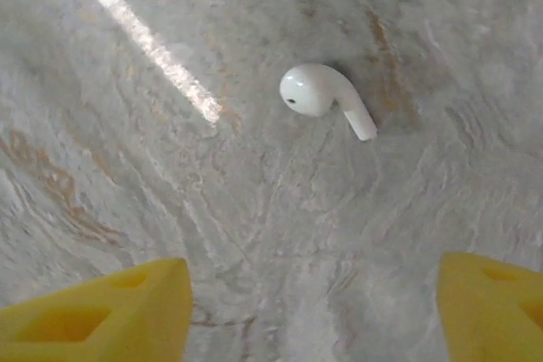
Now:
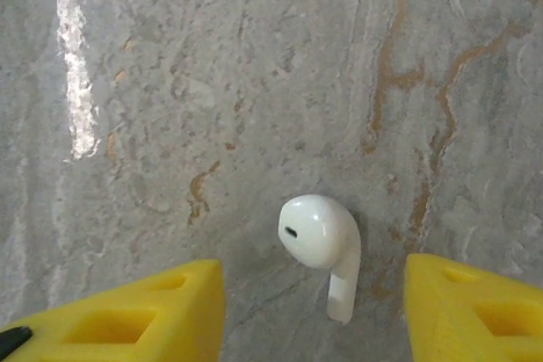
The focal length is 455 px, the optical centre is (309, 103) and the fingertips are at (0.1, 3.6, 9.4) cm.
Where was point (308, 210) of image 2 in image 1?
[292, 81]
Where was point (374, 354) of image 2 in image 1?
[416, 147]
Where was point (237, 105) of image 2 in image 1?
[206, 42]
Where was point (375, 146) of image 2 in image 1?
[314, 9]
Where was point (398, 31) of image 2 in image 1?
out of view
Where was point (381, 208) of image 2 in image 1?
[349, 47]
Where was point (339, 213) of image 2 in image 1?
[313, 70]
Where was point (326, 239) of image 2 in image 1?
[312, 93]
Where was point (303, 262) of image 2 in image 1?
[313, 116]
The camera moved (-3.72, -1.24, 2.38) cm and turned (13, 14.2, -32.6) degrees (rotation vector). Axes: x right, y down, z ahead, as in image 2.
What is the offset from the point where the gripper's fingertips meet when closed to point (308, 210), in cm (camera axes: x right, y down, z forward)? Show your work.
In image 1: (292, 81)
Lens distortion: small
Without the rotation = (292, 81) rotated by (-13, -14.2, 32.6) degrees = (166, 142)
Parallax in x = 166 - 308 = -142 px
Pixels from centre = 166 - 309 = -143 px
Depth = (focal length * move right - pixels from centre * move ahead) / parallax = (455 * (-3.72) - (-143) * 2.38) / (-142) = (-1692.6 - (-340.34)) / (-142) = -1352.26 / (-142) = 9.5 cm
Right of the camera = (x - centre x) * depth / focal length = (308 - 309) * 9.5 / 455 = 0.0 cm
Down from the camera = (y - centre y) * depth / focal length = (210 - 103) * 9.5 / 455 = 2.2 cm
Offset = (right, down, depth) - fingertips = (0.0, 2.2, 9.5) - (0.1, 3.6, 9.4) = (-0.1, -1.4, 0.1) cm
Is that point where the fingertips would close? maybe
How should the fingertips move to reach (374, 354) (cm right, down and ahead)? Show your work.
In image 1: (416, 147)
Lens distortion: small
Without the rotation = (416, 147) rotated by (-13, -14.2, 32.6) degrees = (238, 270)
Parallax in x = 238 - 374 = -136 px
Pixels from centre = 238 - 309 = -71 px
Depth = (focal length * move right - pixels from centre * move ahead) / parallax = (455 * (-3.72) - (-71) * 2.38) / (-136) = (-1692.6 - (-168.98)) / (-136) = -1523.62 / (-136) = 11.2 cm
Right of the camera = (x - centre x) * depth / focal length = (374 - 309) * 11.2 / 455 = 1.6 cm
Down from the camera = (y - centre y) * depth / focal length = (354 - 103) * 11.2 / 455 = 6.2 cm
Offset = (right, down, depth) - fingertips = (1.6, 6.2, 11.2) - (0.1, 3.6, 9.4) = (1.5, 2.6, 1.8) cm
Is that point where the fingertips would close? no
